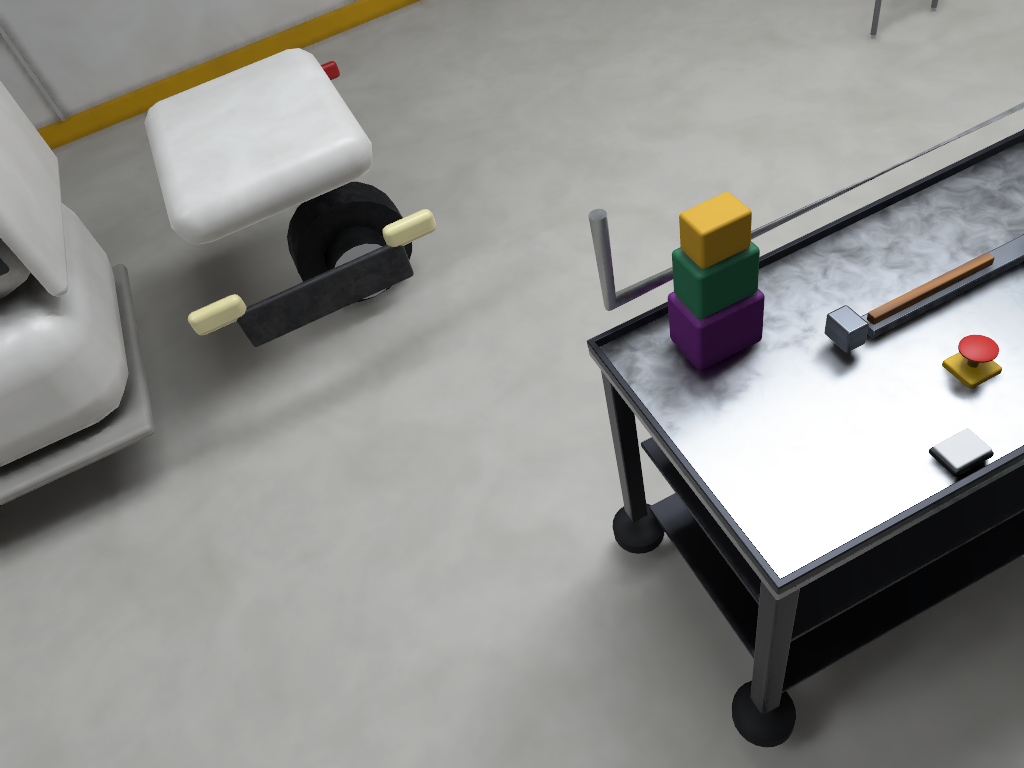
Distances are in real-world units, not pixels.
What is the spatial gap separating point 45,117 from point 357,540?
3.818 m

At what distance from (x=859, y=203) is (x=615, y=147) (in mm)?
1133

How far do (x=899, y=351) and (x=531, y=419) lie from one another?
140.7cm

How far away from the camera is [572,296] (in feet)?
10.352

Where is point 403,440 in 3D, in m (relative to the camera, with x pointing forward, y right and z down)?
(2.855, -0.390, 0.203)

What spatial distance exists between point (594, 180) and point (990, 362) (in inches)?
91.60

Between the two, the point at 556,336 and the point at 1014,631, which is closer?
the point at 1014,631

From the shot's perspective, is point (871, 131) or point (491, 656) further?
point (871, 131)

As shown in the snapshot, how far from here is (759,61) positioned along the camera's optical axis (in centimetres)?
396.0

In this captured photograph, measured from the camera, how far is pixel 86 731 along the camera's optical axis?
237.8 centimetres

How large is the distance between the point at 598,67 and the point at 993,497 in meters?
3.188

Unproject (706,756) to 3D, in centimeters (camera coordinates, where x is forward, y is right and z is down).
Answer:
(200.4, 49.1, 94.0)

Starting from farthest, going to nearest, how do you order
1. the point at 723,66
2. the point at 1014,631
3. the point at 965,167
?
the point at 723,66, the point at 1014,631, the point at 965,167

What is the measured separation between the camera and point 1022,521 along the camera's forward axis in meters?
2.045

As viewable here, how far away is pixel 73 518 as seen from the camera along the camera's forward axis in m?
2.926

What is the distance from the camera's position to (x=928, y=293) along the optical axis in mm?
1623

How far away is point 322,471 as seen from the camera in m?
2.837

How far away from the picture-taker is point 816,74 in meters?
3.794

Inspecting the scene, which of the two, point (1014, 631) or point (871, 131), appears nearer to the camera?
point (1014, 631)

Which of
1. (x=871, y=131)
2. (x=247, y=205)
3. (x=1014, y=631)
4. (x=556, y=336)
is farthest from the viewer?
(x=871, y=131)

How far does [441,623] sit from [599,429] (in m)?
0.831

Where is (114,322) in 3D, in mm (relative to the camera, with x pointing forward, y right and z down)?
(2818, -1410, -218)

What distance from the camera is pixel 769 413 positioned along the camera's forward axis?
157.0 centimetres
